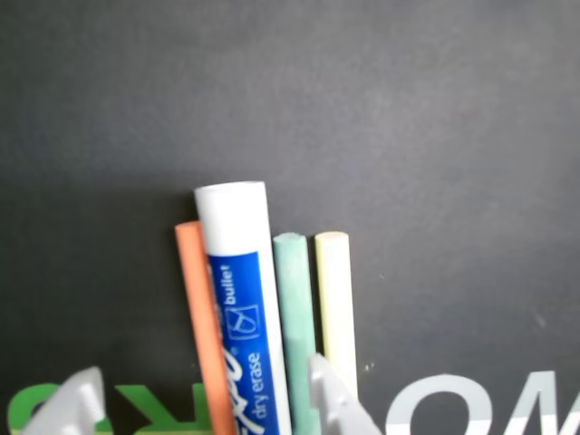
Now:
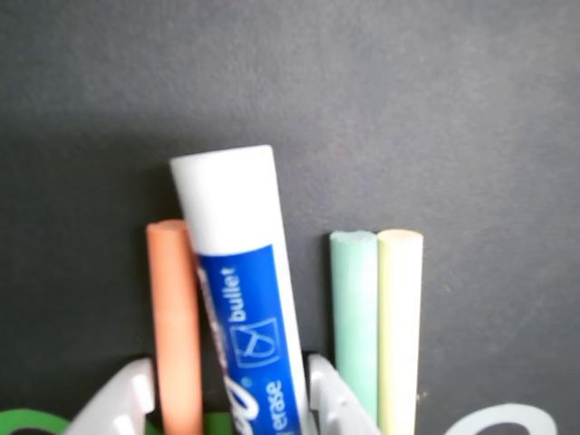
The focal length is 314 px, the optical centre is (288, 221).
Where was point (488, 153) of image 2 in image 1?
[400, 175]
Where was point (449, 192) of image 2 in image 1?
[374, 204]
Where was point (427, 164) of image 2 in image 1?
[356, 183]
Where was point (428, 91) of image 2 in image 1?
[352, 132]
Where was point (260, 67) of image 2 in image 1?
[232, 117]
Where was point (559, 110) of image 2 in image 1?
[452, 142]
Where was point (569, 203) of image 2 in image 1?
[468, 211]
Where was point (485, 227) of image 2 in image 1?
[404, 230]
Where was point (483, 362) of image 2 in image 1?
[415, 338]
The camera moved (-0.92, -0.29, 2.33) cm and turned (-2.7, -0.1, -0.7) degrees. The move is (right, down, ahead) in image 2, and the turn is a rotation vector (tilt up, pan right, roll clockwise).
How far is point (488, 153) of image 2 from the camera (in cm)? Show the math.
Match in image 1: (400, 175)
Lens distortion: small
Without the rotation = (400, 175) rotated by (2.7, 0.1, 0.7) degrees = (402, 161)
Parallax in x = 402 - 488 = -86 px
Pixels from centre = 402 - 288 = 114 px
Depth = (focal length * move right - pixels from centre * move ahead) / parallax = (314 * (-0.92) - 114 * 2.33) / (-86) = (-288.88 - 265.62) / (-86) = -554.5 / (-86) = 6.4 cm
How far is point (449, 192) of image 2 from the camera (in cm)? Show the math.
Match in image 1: (374, 204)
Lens distortion: small
Without the rotation = (374, 204) rotated by (2.7, 0.1, 0.7) degrees = (375, 190)
Parallax in x = 375 - 449 = -74 px
Pixels from centre = 375 - 288 = 87 px
Depth = (focal length * move right - pixels from centre * move ahead) / parallax = (314 * (-0.92) - 87 * 2.33) / (-74) = (-288.88 - 202.71) / (-74) = -491.59 / (-74) = 6.6 cm
